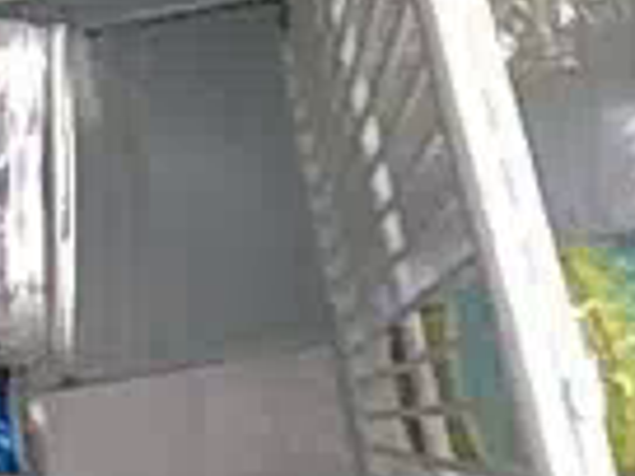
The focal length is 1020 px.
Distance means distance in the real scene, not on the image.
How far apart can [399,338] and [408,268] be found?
3.4 cm

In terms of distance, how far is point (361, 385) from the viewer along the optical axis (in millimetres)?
520

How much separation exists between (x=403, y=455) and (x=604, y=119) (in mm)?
254

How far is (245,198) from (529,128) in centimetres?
16.3

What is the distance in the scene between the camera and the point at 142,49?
0.562 m

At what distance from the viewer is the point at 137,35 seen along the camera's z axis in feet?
1.815

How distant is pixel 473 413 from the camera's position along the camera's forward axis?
296 mm

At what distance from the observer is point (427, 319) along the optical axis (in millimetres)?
378

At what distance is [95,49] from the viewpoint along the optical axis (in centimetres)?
55.8

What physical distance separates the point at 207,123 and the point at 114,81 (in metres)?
0.059

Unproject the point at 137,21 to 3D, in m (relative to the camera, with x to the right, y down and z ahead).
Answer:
(-0.099, -0.120, 0.545)

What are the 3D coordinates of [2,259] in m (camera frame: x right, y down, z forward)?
(-0.044, 0.003, 0.136)

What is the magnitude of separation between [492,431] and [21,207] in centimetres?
18.3

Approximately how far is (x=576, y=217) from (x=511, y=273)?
38.4 cm

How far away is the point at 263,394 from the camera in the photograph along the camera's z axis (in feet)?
1.758

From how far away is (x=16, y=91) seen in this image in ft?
0.448

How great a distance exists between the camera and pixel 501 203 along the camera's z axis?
0.701ft

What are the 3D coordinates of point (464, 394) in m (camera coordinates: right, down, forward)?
(0.040, 0.044, 0.301)
